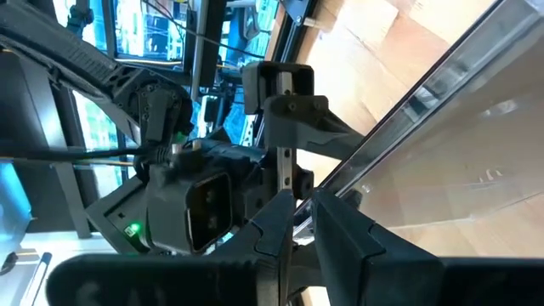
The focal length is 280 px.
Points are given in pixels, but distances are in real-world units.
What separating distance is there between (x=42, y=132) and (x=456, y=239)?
3.319 metres

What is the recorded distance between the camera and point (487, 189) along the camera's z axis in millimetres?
186

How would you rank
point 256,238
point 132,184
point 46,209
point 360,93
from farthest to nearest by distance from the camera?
1. point 46,209
2. point 360,93
3. point 132,184
4. point 256,238

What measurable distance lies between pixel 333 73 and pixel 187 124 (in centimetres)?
21.4

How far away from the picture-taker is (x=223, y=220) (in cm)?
18.5

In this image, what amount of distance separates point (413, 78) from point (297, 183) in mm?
148

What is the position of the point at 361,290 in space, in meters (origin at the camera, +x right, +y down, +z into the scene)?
(0.020, 0.031, 0.063)

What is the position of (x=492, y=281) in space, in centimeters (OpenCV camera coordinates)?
(2.7, 1.6, 3.4)

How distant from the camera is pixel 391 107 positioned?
273 mm

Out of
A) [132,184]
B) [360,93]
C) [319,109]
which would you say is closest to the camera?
[319,109]

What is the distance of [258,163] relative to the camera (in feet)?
0.633

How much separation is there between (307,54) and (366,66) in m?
0.154

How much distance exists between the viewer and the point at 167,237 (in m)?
0.167

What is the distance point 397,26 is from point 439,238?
0.657 feet

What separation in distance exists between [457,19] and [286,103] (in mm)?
160

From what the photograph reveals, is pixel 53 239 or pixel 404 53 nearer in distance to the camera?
pixel 404 53

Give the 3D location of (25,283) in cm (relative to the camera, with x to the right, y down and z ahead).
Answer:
(-257.7, 132.0, 282.2)

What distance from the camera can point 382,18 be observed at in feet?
0.951

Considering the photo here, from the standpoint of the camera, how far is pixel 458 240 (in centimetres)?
20.3

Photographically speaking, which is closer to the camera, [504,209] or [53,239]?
[504,209]

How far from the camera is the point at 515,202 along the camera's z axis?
0.562 ft

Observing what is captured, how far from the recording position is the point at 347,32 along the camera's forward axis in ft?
1.131

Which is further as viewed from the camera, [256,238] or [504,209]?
[504,209]
